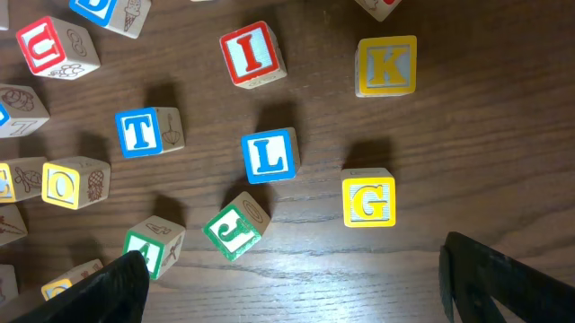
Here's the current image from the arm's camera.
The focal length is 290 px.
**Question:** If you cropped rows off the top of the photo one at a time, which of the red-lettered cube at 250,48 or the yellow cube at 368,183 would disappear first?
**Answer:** the red-lettered cube

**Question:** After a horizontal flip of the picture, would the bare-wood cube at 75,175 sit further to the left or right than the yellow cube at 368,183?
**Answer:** right

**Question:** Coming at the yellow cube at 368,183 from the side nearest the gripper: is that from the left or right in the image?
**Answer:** left

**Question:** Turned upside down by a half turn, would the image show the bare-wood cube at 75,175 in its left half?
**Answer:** no

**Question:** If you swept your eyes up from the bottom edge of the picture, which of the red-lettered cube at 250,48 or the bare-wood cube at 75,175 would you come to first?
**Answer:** the bare-wood cube

